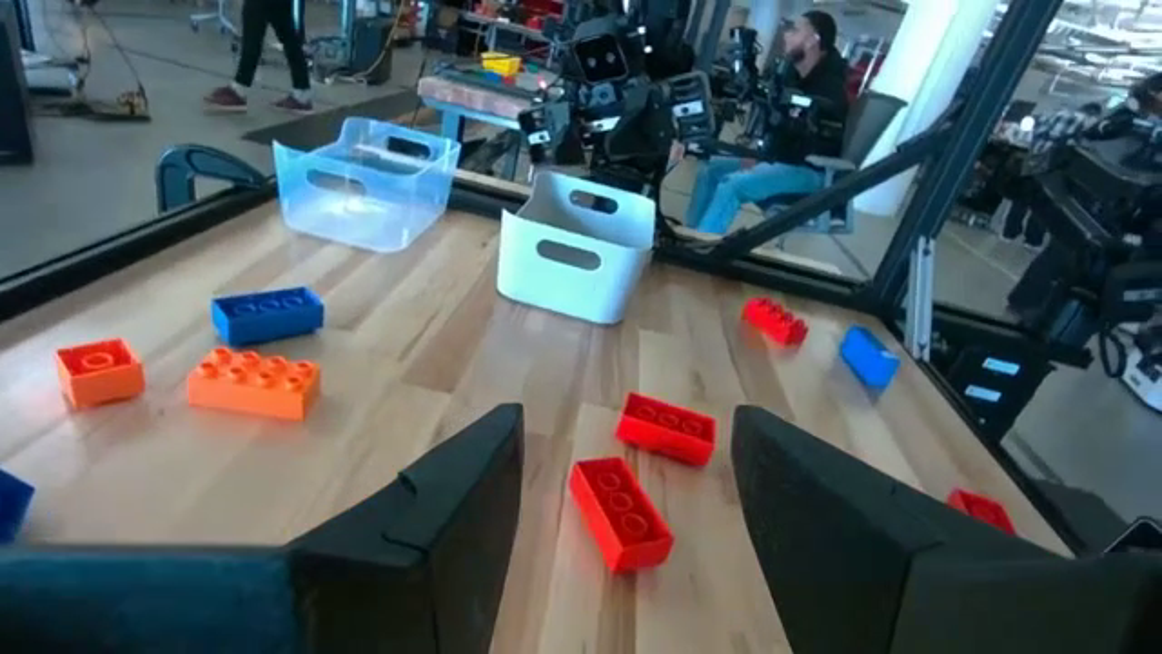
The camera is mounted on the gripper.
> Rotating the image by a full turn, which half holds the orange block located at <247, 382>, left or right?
left
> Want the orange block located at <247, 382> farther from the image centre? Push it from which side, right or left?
right
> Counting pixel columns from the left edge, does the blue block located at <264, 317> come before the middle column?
yes
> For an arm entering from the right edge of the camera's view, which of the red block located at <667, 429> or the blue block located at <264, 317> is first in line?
the red block
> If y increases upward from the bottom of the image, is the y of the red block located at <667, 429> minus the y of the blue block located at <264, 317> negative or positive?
negative
